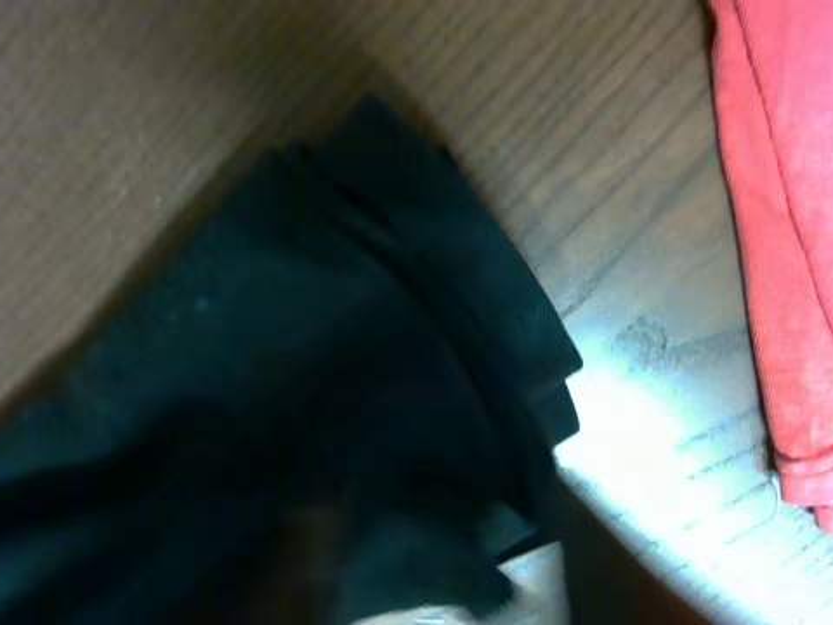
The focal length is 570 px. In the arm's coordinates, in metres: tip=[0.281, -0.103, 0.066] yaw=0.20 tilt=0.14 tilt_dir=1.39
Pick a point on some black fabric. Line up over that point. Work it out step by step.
Black fabric: pixel (334, 363)
Going straight down, the gripper lands at: (427, 360)
Gap right in the picture ≈ -0.027 m
Gap up in the picture ≈ -0.003 m
Picture right, in the arm's axes = (cos(yaw), sin(yaw)) = (cos(0.20), sin(0.20)) = (0.980, 0.199)
Picture up, in the arm's axes = (-sin(yaw), cos(yaw)) = (-0.199, 0.980)
Move = gap right * picture right + gap up * picture up = -0.027 * (0.980, 0.199) + (-0.003) * (-0.199, 0.980) = (-0.026, -0.008) m
Goal = tip + move = (0.281, -0.103) + (-0.026, -0.008) = (0.255, -0.111) m
Distance to move = sqrt((-0.026)^2 + (-0.008)^2) = 0.027 m
Already lined up (within 0.02 m)? 0.027 >= 0.02, so no
